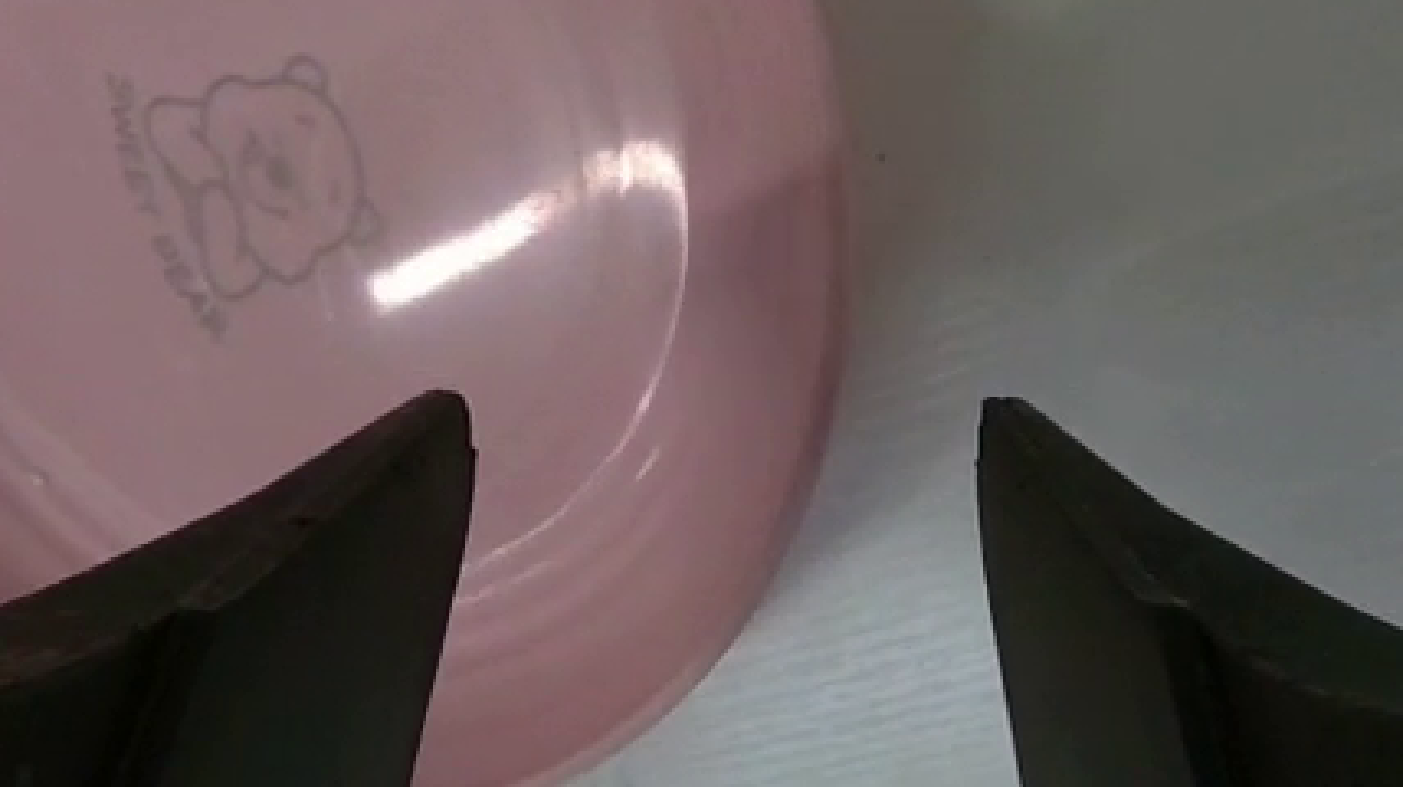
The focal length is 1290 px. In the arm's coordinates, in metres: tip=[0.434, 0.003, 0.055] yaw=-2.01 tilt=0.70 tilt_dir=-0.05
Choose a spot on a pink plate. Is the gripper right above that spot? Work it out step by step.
Pink plate: pixel (257, 21)
Spot straight below the gripper: (776, 369)
Error right in the picture ≈ -0.083 m
Error up in the picture ≈ 0.044 m
Picture right, in the arm's axes = (cos(yaw), sin(yaw)) = (cos(-2.01), sin(-2.01)) = (-0.425, -0.905)
Picture up, in the arm's axes = (-sin(yaw), cos(yaw)) = (0.905, -0.425)
Move = error right × picture right + error up × picture up = -0.083 × (-0.425, -0.905) + 0.044 × (0.905, -0.425) = (0.075, 0.056) m
New position = tip + move = (0.434, 0.003) + (0.075, 0.056) = (0.509, 0.059) m
Distance to move = √(0.075² + 0.056²) = 0.094 m
Lined up (within 0.02 m)? 0.094 ≥ 0.02, so no
